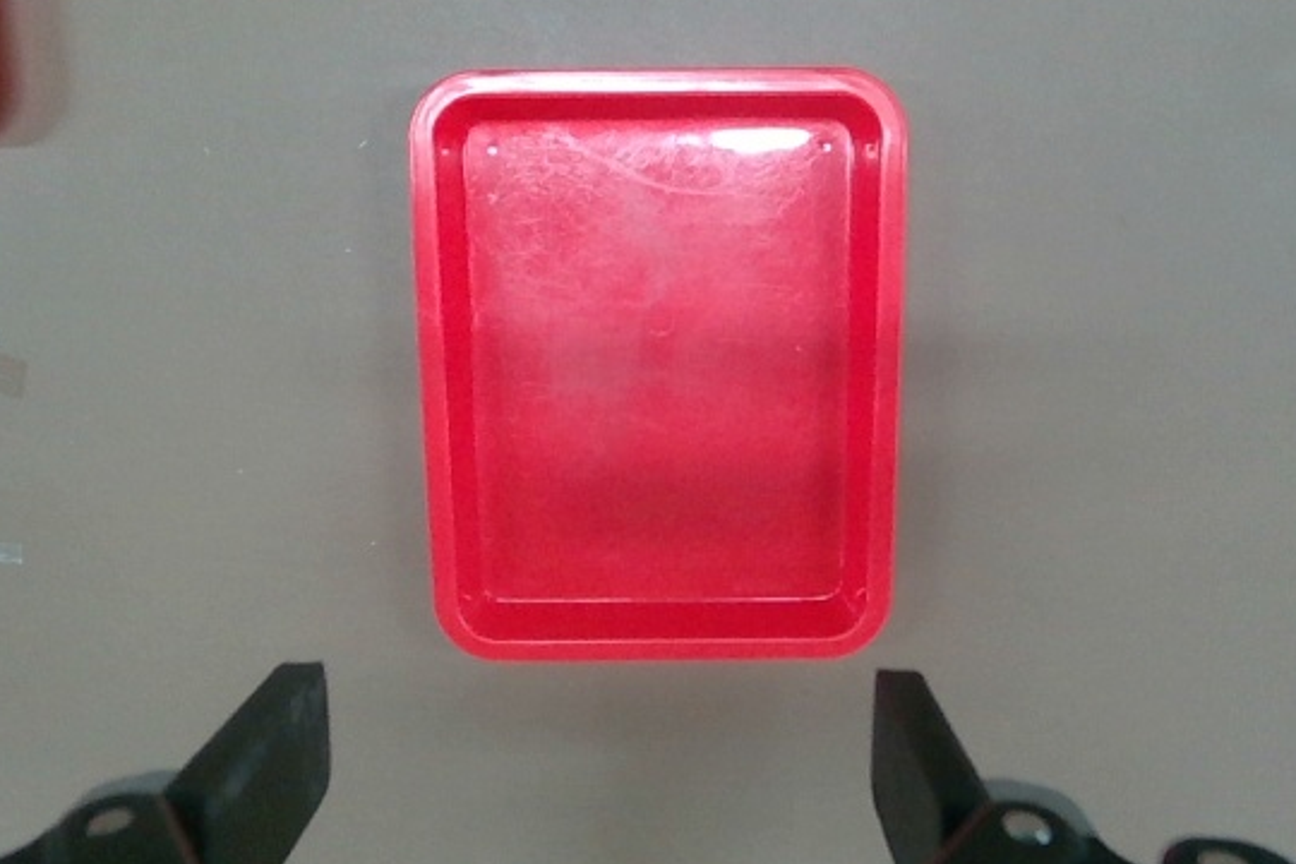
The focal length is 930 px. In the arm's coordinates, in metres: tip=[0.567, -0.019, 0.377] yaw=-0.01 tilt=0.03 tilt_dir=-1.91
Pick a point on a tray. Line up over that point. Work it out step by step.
Tray: at (654, 375)
Spot straight below the gripper: (651, 363)
Gap right in the picture ≈ 0.001 m
Gap up in the picture ≈ -0.007 m
Picture right, in the arm's axes = (cos(yaw), sin(yaw)) = (cos(-0.01), sin(-0.01)) = (1.000, -0.010)
Picture up, in the arm's axes = (-sin(yaw), cos(yaw)) = (0.010, 1.000)
Move = gap right * picture right + gap up * picture up = 0.001 * (1.000, -0.010) + (-0.007) * (0.010, 1.000) = (0.001, -0.007) m
Goal = tip + move = (0.567, -0.019) + (0.001, -0.007) = (0.568, -0.026) m
Distance to move = sqrt(0.001^2 + (-0.007)^2) = 0.007 m
Lined up already (within 0.02 m)? 0.007 < 0.02, so yes
